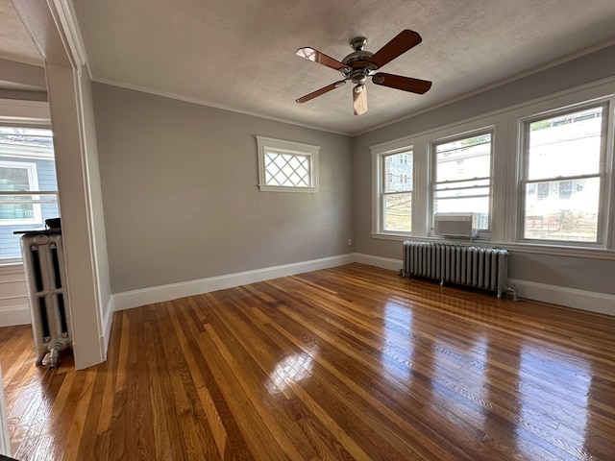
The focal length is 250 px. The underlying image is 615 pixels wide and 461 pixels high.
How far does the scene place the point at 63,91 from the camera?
177 cm

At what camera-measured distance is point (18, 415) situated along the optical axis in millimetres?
1468

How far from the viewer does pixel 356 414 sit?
1.44 meters

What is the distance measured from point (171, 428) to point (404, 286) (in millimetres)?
3246

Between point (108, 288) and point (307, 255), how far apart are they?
9.86 feet

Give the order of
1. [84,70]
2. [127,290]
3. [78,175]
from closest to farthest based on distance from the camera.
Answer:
1. [78,175]
2. [84,70]
3. [127,290]

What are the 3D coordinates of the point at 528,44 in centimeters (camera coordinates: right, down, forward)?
(215, -182, 244)

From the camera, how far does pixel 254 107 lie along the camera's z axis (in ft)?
12.3

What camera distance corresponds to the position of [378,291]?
11.6 ft

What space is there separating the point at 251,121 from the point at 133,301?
3030 millimetres

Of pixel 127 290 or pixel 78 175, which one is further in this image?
pixel 127 290

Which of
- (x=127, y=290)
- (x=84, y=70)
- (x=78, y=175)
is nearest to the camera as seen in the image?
(x=78, y=175)

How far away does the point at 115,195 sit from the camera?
2.99m

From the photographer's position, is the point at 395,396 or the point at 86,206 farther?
the point at 86,206

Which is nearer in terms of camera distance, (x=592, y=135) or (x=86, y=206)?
(x=86, y=206)

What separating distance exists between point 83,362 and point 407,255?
411 centimetres

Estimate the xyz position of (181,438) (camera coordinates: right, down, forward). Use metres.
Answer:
(-0.66, 1.09, 1.30)

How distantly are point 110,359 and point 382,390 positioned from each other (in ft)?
6.98

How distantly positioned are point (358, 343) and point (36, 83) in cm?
386

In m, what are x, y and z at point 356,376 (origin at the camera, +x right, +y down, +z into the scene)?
(0.34, 1.03, 1.77)

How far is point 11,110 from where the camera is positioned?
2545 millimetres

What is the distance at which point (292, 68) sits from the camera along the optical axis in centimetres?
274

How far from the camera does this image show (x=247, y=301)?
3295mm
